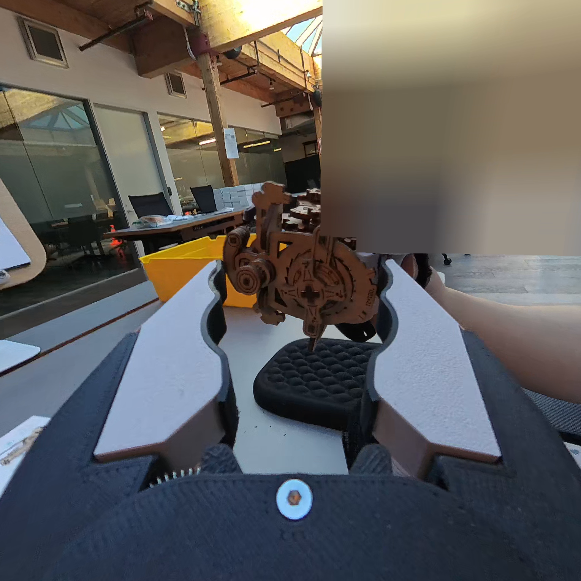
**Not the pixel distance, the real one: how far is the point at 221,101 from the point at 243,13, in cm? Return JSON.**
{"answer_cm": 109}

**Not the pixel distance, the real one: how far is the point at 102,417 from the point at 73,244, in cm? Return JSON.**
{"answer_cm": 511}

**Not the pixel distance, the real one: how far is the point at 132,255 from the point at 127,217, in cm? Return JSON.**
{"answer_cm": 60}

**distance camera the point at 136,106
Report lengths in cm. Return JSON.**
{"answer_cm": 494}

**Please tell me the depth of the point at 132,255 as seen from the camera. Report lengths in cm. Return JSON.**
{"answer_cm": 505}

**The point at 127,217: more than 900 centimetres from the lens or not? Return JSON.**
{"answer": false}

